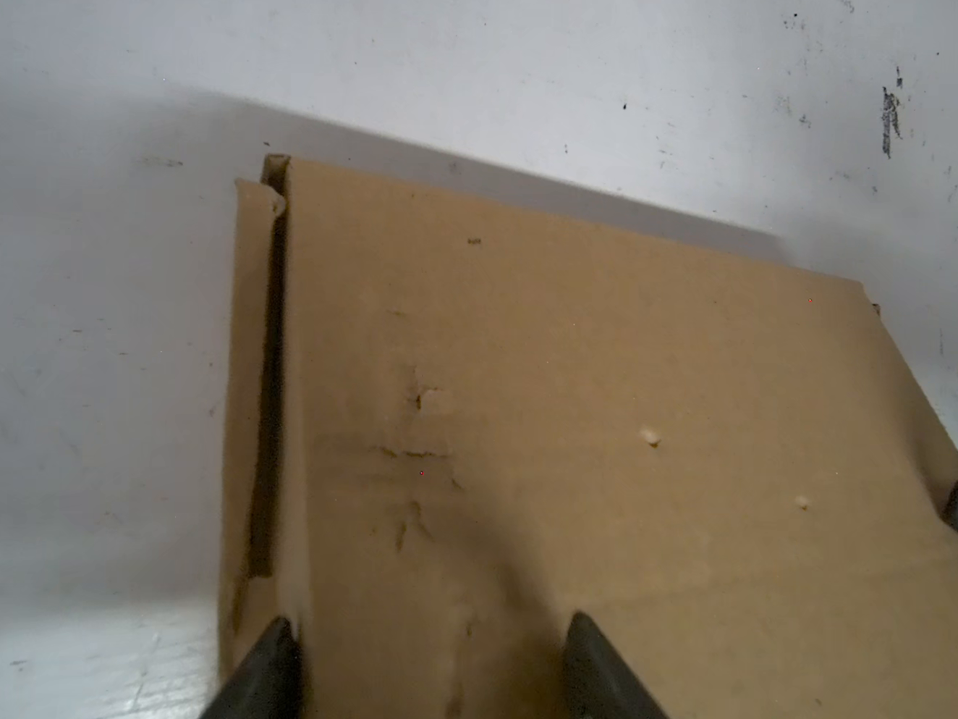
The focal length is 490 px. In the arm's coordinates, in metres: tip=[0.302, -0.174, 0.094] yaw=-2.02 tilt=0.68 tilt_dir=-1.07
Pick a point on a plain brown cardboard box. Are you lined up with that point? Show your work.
Plain brown cardboard box: pixel (625, 427)
Spot straight below the gripper: (422, 640)
Offset right in the picture ≈ 0.062 m
Offset up in the picture ≈ 0.037 m
Picture right, in the arm's axes = (cos(yaw), sin(yaw)) = (cos(-2.02), sin(-2.02)) = (-0.434, -0.901)
Picture up, in the arm's axes = (-sin(yaw), cos(yaw)) = (0.901, -0.434)
Move = offset right * picture right + offset up * picture up = 0.062 * (-0.434, -0.901) + 0.037 * (0.901, -0.434) = (0.006, -0.072) m
Target = tip + move = (0.302, -0.174) + (0.006, -0.072) = (0.308, -0.246) m
Distance to move = sqrt(0.006^2 + (-0.072)^2) = 0.072 m
Lined up (within 0.02 m)? 0.072 >= 0.02, so no
